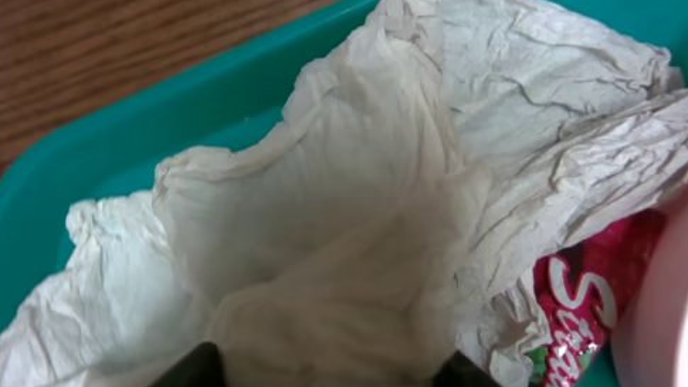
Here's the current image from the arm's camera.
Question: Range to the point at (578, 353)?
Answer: 9.4 cm.

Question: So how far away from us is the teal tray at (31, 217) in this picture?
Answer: 12.7 cm.

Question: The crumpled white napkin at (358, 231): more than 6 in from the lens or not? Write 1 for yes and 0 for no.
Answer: 0

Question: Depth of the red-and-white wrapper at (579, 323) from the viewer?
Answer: 9.4 cm.

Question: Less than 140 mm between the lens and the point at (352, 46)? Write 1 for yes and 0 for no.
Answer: 1

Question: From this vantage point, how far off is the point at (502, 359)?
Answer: 9.2 cm.

